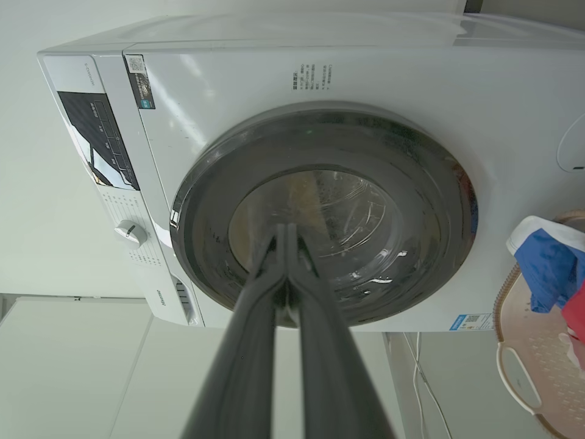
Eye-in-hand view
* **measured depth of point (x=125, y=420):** 118.9 cm
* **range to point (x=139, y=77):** 37.0 cm
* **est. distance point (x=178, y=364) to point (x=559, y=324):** 140.6 cm
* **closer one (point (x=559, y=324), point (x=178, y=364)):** point (x=559, y=324)
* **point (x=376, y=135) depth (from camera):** 36.4 cm
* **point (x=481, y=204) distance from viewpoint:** 49.0 cm
